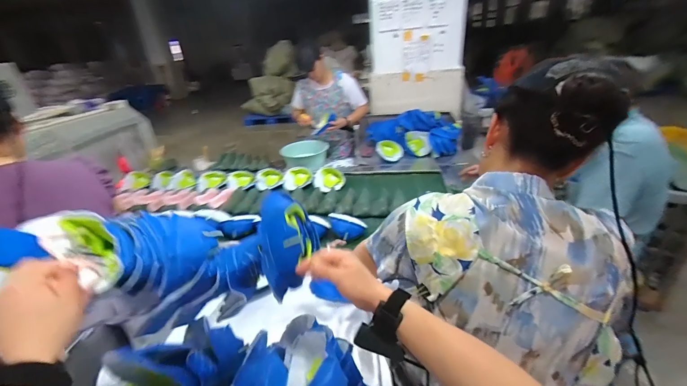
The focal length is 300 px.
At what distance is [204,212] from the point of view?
1507 millimetres

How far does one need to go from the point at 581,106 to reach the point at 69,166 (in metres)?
1.152

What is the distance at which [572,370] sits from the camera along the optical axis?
48.6 cm

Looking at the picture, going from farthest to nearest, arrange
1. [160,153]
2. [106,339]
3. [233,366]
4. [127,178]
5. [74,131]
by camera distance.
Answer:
[160,153]
[127,178]
[74,131]
[106,339]
[233,366]

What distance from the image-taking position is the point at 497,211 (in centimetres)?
49.8

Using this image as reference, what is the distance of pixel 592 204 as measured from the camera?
110.6cm

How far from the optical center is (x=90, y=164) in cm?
87.5

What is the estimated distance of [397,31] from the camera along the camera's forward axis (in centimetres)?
225.7

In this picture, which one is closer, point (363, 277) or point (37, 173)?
point (363, 277)

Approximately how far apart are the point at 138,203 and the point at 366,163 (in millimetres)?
1407

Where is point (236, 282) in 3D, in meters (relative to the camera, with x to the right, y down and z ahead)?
(-0.190, 0.159, 0.539)

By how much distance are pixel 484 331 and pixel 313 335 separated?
0.353m

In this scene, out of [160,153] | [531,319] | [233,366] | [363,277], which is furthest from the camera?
[160,153]

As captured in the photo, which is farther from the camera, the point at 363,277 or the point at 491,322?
the point at 491,322

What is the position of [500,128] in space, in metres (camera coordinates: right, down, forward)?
(0.283, -0.117, 0.547)

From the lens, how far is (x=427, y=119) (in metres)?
2.280

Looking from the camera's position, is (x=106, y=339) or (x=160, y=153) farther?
(x=160, y=153)

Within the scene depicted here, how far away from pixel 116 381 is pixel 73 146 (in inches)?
62.26

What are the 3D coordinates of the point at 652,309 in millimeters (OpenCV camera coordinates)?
(1528, 577, 1500)

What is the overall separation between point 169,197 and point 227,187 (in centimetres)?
32.7

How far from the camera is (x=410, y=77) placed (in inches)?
95.19

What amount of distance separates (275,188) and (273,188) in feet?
0.046

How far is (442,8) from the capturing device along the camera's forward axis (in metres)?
2.158
